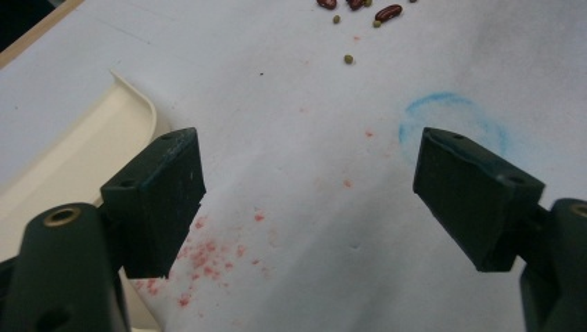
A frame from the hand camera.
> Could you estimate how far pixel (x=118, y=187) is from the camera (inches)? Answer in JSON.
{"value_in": 2.8}
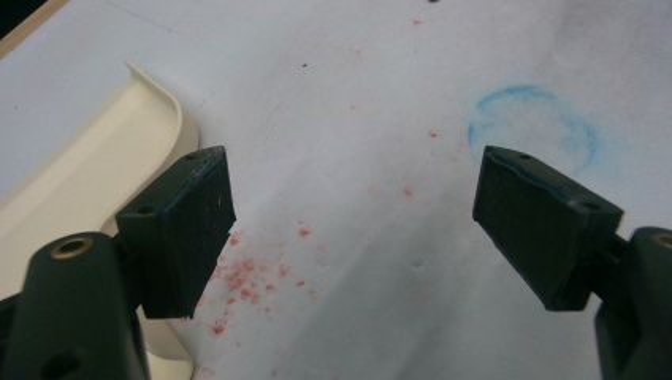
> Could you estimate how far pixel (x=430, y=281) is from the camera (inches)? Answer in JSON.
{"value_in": 4.9}
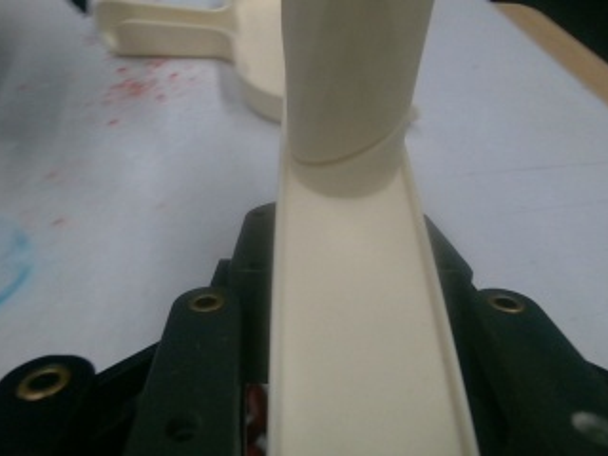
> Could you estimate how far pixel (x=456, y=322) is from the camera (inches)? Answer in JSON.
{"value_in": 3.0}
